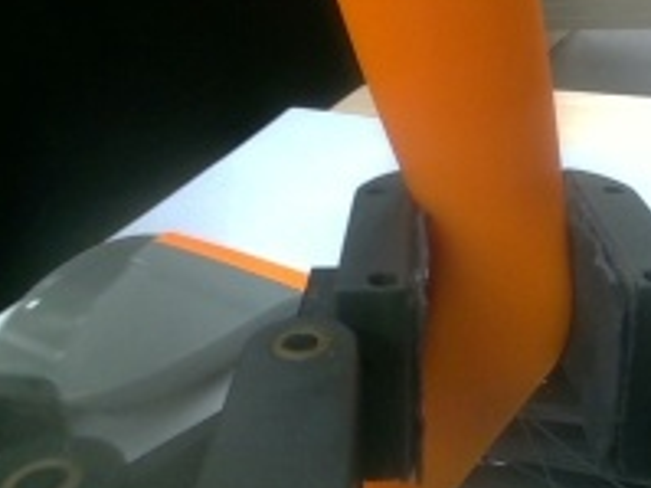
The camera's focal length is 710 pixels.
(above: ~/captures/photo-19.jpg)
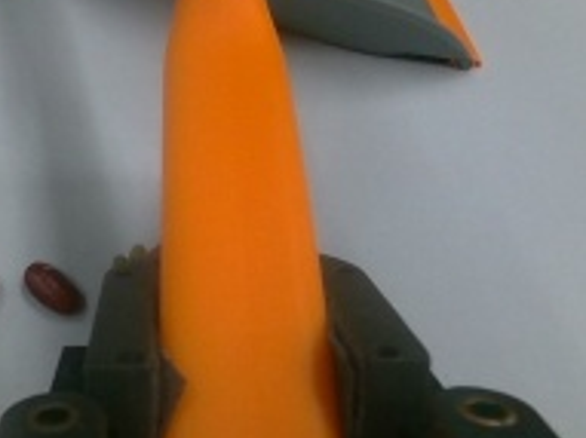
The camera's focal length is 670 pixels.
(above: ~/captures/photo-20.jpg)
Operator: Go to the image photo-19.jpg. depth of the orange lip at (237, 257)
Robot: 46.8 centimeters.
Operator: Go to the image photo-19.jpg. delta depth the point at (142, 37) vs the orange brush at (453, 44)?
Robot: 103.6 centimeters.
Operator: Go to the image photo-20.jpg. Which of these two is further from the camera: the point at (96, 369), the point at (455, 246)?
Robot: The point at (455, 246).
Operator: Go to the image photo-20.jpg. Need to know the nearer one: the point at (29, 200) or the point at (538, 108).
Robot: The point at (29, 200).
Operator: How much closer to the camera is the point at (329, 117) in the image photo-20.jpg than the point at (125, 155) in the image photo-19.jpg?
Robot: 90.4 centimeters.
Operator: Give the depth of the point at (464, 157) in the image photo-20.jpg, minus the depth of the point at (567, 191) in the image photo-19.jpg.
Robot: 13.7 centimeters.
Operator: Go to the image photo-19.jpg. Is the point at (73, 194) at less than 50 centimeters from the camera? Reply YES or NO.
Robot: NO.
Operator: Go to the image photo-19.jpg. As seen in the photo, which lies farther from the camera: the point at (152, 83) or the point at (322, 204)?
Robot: The point at (152, 83).
